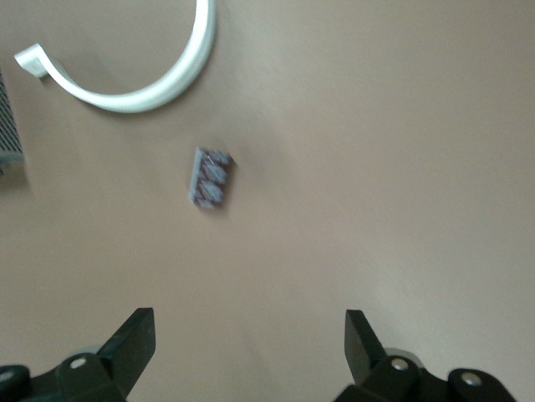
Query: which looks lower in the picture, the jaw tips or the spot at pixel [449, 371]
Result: the spot at pixel [449, 371]
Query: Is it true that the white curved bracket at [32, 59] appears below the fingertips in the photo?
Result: no
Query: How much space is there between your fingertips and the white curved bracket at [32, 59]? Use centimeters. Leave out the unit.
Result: 29.4
